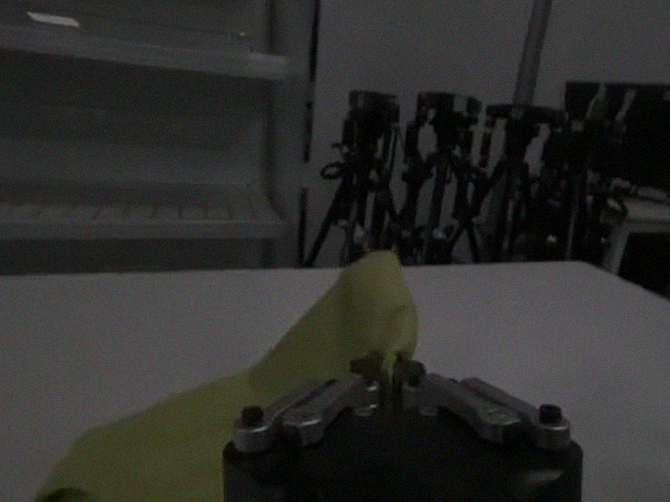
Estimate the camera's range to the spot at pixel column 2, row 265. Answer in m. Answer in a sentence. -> It's about 1.260 m away.
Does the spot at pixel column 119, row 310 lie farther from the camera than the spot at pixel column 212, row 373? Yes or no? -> yes
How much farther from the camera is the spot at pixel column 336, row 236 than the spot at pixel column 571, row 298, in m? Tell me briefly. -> 0.930 m farther.
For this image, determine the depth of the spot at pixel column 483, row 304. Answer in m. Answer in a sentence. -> I'd say 0.604 m.
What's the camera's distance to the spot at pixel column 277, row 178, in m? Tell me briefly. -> Maybe 1.248 m.
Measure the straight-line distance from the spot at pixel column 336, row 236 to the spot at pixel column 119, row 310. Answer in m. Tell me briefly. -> Straight line: 1.107 m.
